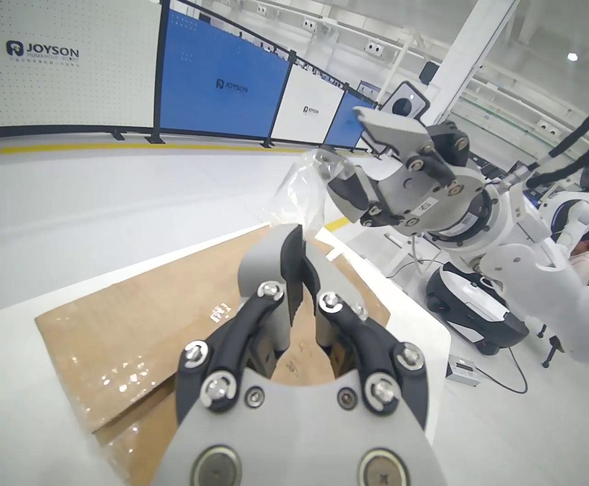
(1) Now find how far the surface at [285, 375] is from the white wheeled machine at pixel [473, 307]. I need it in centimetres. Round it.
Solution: Around 179 cm, point to point.
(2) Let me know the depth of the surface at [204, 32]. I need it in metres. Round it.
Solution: About 1.71 m from the camera.
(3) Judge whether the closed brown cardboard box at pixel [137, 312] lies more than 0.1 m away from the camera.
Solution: Yes.
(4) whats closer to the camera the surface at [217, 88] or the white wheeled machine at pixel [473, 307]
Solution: The white wheeled machine at pixel [473, 307] is in front.
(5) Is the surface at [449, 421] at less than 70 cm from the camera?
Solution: No.
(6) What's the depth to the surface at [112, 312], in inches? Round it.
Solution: About 7 in from the camera.
